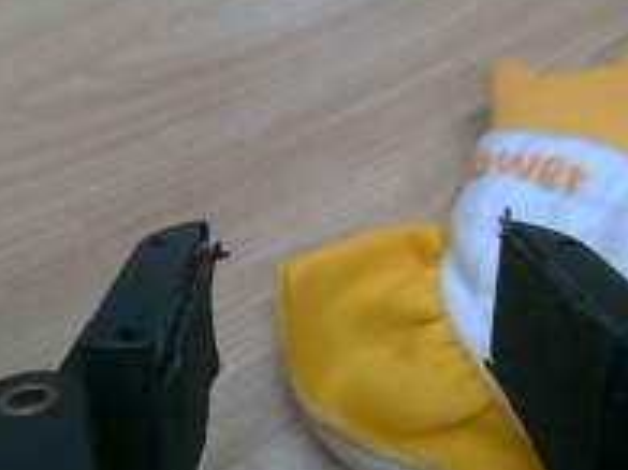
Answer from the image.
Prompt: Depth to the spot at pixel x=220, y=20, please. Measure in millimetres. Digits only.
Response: 184

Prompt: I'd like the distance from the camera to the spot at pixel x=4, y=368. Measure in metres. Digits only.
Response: 0.14

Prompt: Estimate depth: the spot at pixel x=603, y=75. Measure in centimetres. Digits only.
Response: 15

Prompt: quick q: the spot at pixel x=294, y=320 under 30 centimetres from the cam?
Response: yes

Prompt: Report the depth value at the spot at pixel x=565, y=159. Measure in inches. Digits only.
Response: 5

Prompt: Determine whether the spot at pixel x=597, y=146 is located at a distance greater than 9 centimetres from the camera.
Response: yes

